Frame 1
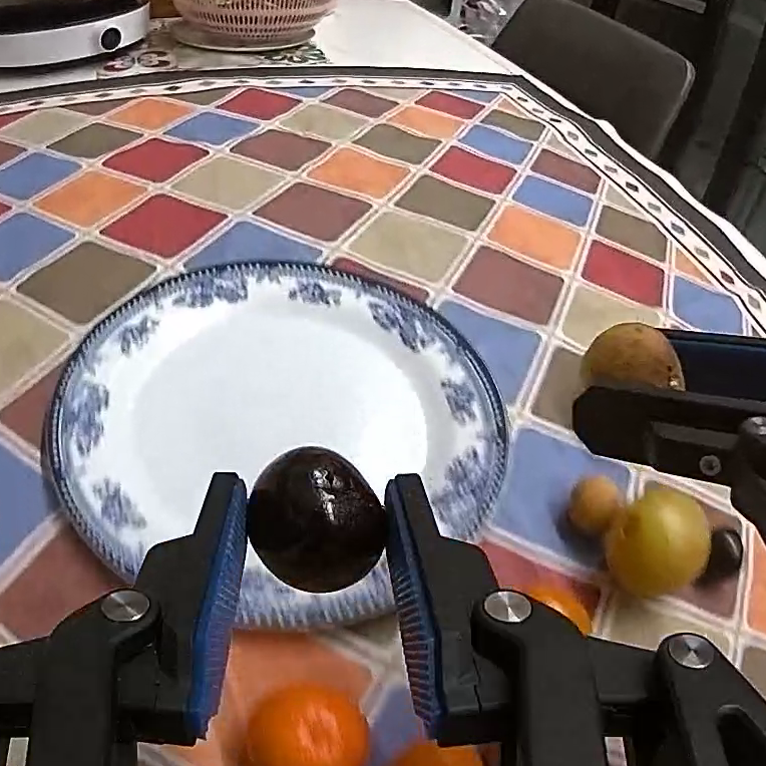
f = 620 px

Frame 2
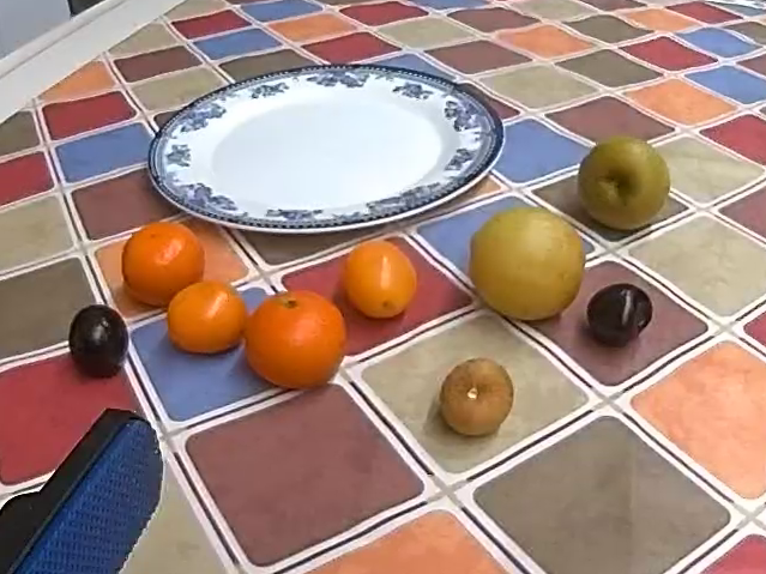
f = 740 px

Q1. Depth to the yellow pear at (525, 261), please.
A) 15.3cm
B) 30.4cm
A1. B)

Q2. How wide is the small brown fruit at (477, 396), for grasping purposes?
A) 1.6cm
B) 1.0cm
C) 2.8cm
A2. C)

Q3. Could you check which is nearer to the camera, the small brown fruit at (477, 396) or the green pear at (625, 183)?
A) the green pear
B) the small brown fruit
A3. B)

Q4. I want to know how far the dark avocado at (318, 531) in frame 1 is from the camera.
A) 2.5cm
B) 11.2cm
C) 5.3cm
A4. B)

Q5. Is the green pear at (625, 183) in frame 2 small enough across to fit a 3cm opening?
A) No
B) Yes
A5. A)

